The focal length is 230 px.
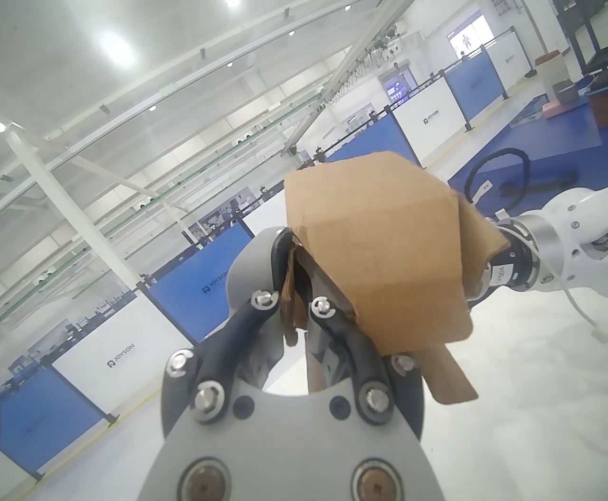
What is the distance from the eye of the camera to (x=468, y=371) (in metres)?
0.34

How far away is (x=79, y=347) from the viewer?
2710mm

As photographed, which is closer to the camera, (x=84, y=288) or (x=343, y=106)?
(x=84, y=288)

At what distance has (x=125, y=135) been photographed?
3.92 metres

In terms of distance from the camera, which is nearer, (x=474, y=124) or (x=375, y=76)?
(x=474, y=124)

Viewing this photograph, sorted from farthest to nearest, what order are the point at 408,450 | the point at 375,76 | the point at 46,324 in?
the point at 375,76
the point at 46,324
the point at 408,450

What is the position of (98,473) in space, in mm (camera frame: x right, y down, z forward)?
(-1975, 2236, 1998)

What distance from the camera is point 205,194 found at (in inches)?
190.27

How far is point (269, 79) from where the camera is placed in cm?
486.5

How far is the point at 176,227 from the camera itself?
442.1cm

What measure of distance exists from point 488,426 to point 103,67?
16.480 ft

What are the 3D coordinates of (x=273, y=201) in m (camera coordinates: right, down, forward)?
(-0.295, -0.655, 3.074)

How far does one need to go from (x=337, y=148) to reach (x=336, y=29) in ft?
12.33

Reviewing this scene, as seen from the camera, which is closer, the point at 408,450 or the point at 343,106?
the point at 408,450

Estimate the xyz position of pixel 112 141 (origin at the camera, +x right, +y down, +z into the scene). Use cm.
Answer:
(-323.7, -192.5, 384.5)

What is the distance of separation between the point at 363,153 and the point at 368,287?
3736mm

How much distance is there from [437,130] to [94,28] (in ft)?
17.07

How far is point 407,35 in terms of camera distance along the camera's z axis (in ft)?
16.08

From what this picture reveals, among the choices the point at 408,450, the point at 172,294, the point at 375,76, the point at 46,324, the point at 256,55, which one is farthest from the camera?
the point at 375,76

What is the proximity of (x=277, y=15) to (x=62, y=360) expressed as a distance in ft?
20.09

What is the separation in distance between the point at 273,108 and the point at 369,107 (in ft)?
7.45

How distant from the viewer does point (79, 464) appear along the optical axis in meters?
2.37

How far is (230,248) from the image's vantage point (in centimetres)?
301.9
